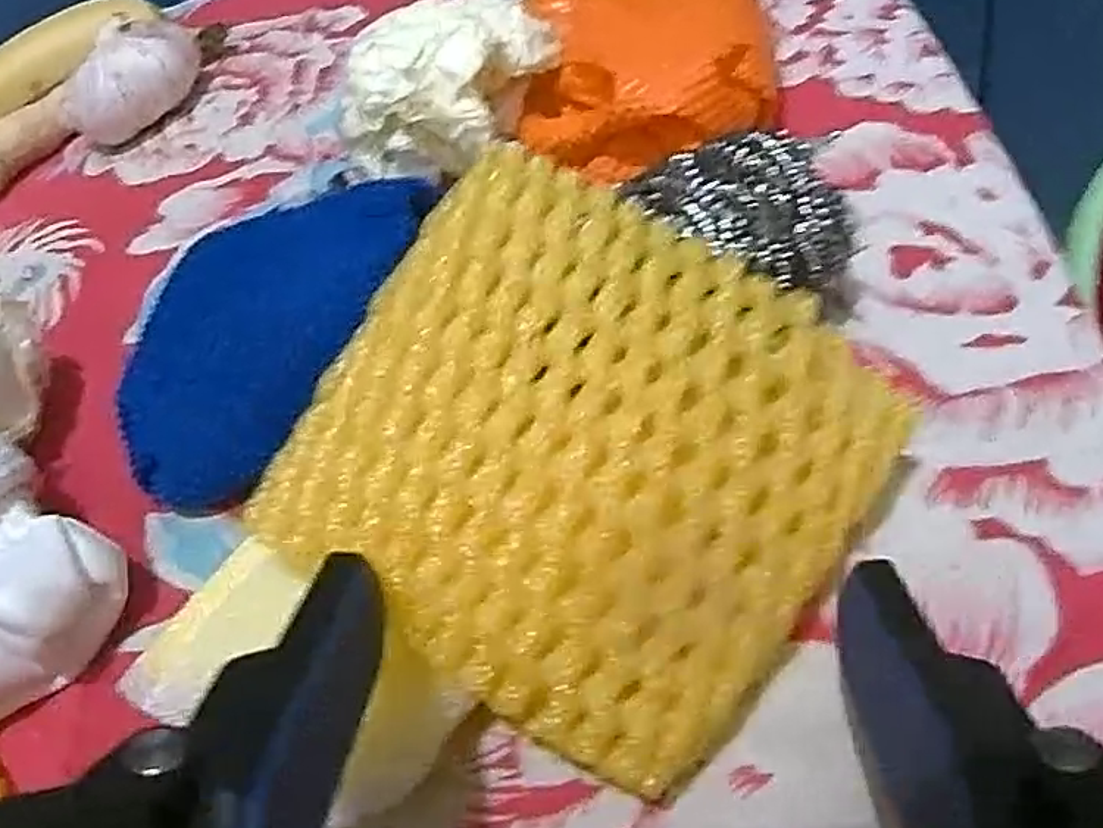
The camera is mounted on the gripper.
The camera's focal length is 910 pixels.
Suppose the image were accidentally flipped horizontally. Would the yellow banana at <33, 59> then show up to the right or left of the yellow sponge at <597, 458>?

Right.

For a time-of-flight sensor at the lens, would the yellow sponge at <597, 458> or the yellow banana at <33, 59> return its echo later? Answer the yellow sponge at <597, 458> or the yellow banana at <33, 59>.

The yellow banana.

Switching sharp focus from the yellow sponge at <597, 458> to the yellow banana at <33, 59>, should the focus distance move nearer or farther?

Farther.

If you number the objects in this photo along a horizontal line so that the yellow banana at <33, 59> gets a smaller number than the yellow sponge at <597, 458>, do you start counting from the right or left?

Left.

